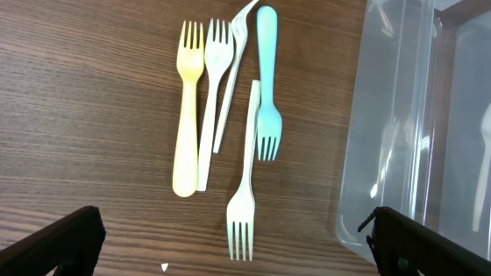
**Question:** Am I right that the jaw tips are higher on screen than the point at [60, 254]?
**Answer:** yes

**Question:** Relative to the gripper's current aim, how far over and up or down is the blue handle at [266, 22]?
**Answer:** right by 29 mm / up by 34 mm

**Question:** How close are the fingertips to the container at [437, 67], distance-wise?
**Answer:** 371 mm

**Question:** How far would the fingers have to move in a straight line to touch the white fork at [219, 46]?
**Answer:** 201 mm

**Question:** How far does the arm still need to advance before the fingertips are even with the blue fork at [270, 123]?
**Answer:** 174 mm

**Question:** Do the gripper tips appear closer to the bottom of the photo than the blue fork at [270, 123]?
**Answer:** yes

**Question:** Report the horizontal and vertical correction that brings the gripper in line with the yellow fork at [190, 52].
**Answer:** left by 45 mm / up by 11 mm

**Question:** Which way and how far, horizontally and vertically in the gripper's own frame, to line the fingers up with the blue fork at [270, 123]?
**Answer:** right by 31 mm / down by 51 mm

